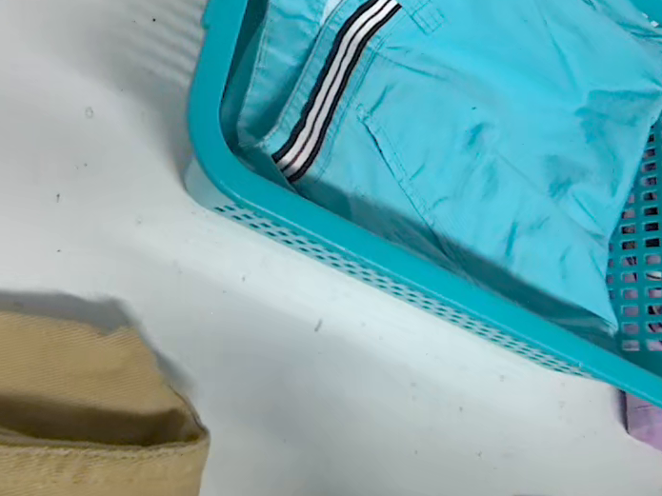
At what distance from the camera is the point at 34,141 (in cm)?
29.9

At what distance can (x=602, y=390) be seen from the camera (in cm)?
49.7

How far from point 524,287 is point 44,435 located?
0.281 meters

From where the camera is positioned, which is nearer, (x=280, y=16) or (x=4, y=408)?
(x=4, y=408)

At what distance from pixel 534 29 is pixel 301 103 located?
175 millimetres

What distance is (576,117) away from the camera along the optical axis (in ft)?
1.526

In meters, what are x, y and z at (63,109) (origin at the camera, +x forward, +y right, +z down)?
(0.311, -0.141, -0.068)

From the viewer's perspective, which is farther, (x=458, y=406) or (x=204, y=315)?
(x=458, y=406)

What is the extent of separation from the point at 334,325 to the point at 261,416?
67 mm

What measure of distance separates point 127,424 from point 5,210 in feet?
0.364

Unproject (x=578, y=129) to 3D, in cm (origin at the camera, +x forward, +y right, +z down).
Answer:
(46.3, 16.2, -7.8)

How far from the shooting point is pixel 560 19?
42.5 centimetres

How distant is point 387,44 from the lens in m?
0.400

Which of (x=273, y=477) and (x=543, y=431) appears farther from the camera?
(x=543, y=431)

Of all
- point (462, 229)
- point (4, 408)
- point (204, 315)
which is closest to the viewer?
point (4, 408)

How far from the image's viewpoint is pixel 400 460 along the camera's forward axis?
1.277 ft

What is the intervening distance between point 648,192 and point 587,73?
0.084m

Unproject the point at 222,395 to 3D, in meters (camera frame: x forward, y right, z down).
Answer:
(0.333, -0.058, 0.069)

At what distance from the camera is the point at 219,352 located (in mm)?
337

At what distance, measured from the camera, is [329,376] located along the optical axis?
0.372 m

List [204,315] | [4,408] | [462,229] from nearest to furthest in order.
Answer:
[4,408], [204,315], [462,229]

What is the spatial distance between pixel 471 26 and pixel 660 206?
166mm

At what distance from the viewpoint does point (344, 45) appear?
1.248 feet
